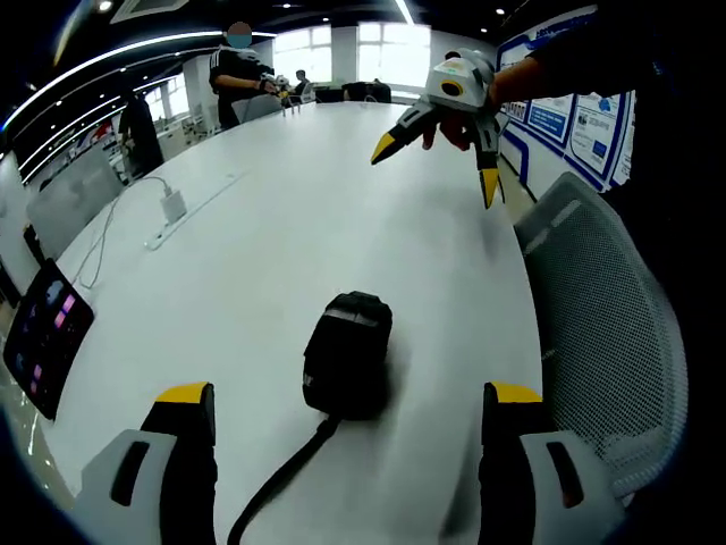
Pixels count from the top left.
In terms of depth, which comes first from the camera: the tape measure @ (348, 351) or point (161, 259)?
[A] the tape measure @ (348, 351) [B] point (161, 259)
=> A
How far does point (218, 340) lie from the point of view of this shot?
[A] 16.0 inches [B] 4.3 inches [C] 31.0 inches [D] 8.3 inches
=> D
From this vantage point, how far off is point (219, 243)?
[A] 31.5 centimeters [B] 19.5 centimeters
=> A
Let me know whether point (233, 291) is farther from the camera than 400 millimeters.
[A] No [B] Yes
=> A
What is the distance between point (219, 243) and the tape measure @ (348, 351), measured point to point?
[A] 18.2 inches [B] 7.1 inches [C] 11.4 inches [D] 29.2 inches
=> C
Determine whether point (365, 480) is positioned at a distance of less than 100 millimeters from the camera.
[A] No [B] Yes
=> A
